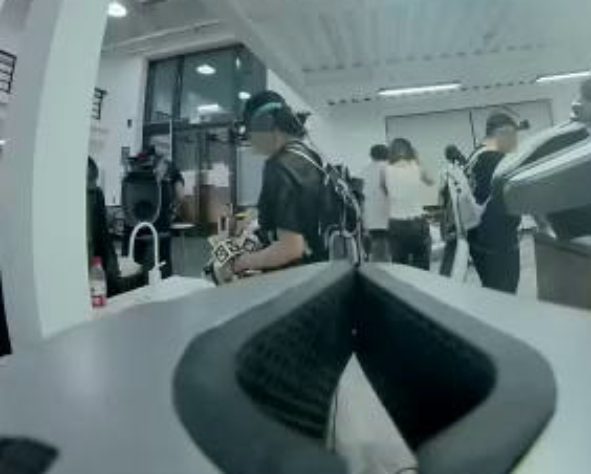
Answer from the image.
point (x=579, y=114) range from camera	0.16 metres
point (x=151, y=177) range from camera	2.49 metres
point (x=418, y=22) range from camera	2.48 metres
